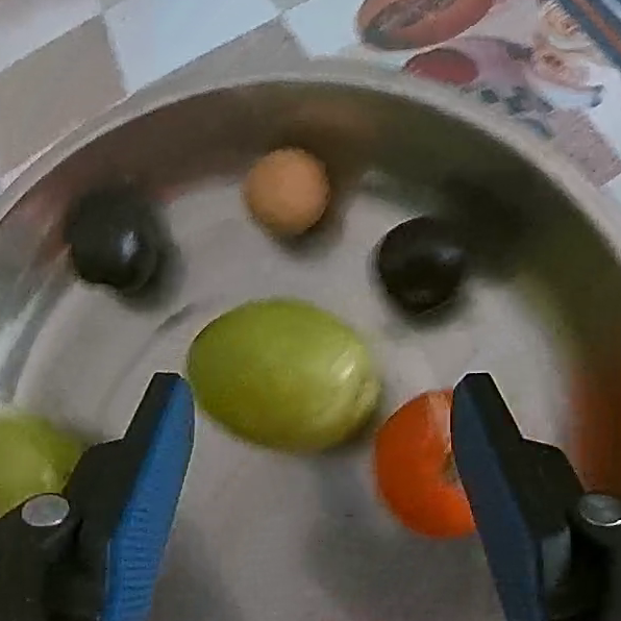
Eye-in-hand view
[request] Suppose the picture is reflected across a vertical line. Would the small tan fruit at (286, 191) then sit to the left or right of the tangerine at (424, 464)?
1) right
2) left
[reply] 1
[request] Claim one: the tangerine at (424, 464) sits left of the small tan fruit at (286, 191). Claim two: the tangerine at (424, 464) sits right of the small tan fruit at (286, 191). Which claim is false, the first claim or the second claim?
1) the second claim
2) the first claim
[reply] 2
